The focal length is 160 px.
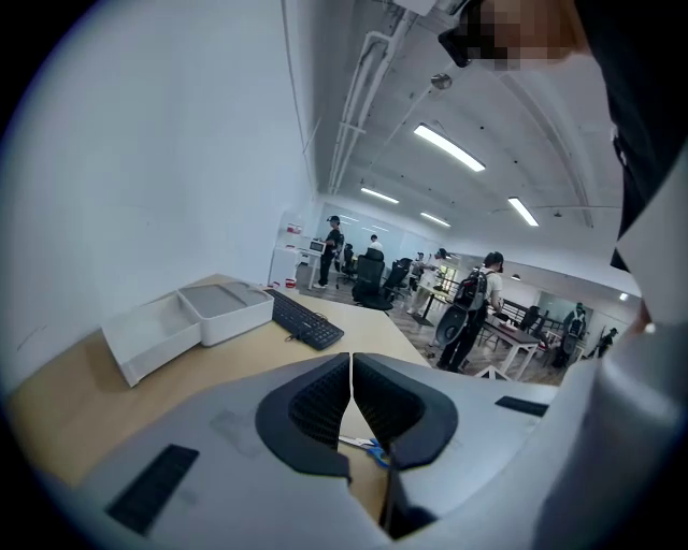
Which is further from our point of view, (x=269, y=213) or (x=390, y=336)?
(x=269, y=213)

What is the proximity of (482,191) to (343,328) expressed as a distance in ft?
16.328

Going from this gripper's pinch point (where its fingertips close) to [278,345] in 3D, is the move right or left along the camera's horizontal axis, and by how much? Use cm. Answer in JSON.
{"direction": "left", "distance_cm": 20.0}

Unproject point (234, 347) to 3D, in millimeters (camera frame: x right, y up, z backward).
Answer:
(-285, -186, -348)

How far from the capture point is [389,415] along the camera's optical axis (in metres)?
0.068

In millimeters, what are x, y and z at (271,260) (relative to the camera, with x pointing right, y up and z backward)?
(-890, 173, -1827)

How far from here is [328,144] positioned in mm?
2880

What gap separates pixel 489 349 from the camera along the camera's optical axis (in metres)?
2.362

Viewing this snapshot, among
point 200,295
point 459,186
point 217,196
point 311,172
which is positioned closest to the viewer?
point 200,295

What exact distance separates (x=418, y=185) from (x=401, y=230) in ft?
4.939

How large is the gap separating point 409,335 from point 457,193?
4.270 meters

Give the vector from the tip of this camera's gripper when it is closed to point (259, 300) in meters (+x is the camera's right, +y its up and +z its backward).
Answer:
(-0.282, -0.027, -0.365)

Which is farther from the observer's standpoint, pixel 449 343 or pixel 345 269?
pixel 345 269

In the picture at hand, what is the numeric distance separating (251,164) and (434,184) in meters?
4.801

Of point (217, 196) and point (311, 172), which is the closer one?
point (217, 196)

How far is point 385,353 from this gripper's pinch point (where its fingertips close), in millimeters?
493

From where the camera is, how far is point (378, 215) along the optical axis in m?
4.741

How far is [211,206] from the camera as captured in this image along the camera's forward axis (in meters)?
0.571

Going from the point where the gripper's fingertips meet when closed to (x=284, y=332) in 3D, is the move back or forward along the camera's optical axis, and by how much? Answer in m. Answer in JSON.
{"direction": "forward", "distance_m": 0.378}

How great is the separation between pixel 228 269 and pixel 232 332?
69.0 cm

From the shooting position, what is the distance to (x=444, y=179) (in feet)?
11.608

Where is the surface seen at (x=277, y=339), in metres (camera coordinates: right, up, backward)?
(-0.203, -0.194, -0.443)

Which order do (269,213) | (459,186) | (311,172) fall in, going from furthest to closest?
(459,186)
(311,172)
(269,213)

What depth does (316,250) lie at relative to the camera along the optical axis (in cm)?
313.0

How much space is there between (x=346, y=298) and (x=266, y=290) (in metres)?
2.692

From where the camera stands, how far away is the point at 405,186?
14.827 ft

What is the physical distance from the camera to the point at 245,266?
1.142m
